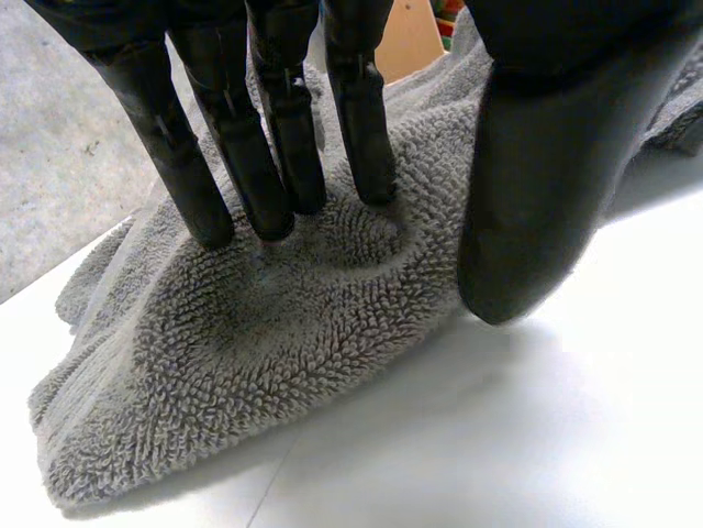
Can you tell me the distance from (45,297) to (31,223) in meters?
0.150

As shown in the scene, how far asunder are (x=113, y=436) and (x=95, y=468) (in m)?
0.011

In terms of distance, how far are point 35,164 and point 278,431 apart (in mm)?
606

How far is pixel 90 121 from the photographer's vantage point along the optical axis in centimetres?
62.4

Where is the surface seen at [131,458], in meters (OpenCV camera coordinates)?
(-0.066, 0.057, 0.128)

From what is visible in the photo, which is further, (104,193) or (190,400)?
(104,193)

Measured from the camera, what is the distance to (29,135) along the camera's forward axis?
55.5 cm

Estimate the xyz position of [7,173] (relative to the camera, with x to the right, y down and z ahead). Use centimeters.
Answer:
(-42.9, -11.7, 53.1)

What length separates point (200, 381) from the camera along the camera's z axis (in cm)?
12.9

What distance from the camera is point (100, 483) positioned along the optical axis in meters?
0.128

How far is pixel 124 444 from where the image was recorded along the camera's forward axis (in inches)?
5.06

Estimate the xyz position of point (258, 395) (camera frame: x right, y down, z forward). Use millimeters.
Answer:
(-28, 38, 127)

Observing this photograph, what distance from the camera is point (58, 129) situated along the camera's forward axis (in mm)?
587

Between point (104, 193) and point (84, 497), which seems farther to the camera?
point (104, 193)

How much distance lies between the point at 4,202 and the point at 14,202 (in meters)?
0.010

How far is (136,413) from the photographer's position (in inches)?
5.07

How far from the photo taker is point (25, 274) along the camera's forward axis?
53.2cm

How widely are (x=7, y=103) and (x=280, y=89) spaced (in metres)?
0.611

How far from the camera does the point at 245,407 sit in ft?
0.418
